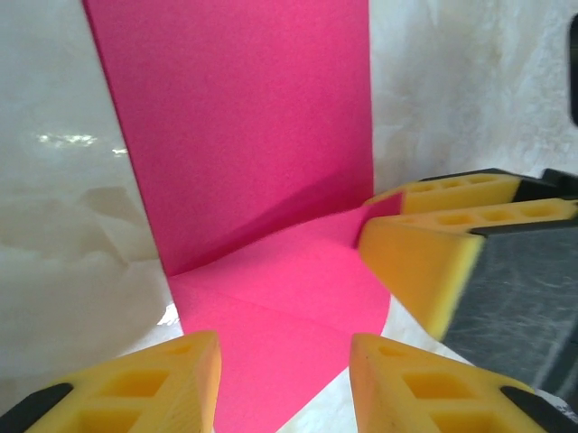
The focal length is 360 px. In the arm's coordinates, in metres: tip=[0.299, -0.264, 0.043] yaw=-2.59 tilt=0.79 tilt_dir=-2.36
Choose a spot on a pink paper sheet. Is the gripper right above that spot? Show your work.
Pink paper sheet: at (285, 299)
Where the gripper would land: (222, 307)
Error right in the image ≈ 0.026 m
Error up in the image ≈ -0.007 m (measured parallel to the ground, though from here the point appears above the landing spot)
Image right, in the arm's axes = (cos(yaw), sin(yaw)) = (cos(-2.59), sin(-2.59)) = (-0.852, -0.524)
Image up, in the arm's axes = (-sin(yaw), cos(yaw)) = (0.524, -0.852)
Move = error right × image right + error up × image up = 0.026 × (-0.852, -0.524) + (-0.007) × (0.524, -0.852) = (-0.026, -0.008) m
New position = tip + move = (0.299, -0.264) + (-0.026, -0.008) = (0.273, -0.272) m
Length of the move = √((-0.026)² + (-0.008)²) = 0.027 m
Lined up (within 0.02 m)? 0.027 ≥ 0.02, so no
